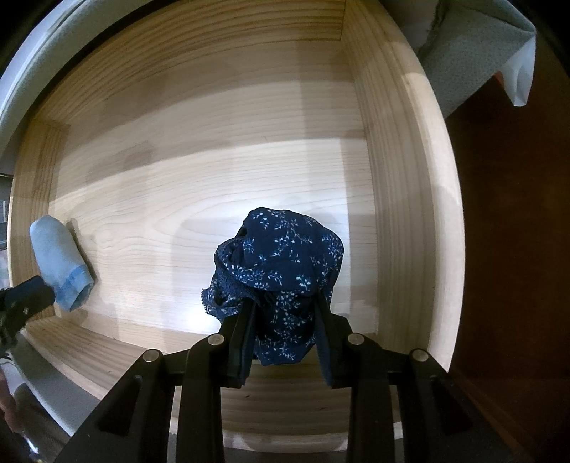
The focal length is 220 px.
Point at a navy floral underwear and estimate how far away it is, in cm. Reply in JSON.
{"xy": [281, 256], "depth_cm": 9.8}
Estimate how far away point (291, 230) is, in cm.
10.1
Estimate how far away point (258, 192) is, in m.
0.146
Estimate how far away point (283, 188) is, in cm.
14.4
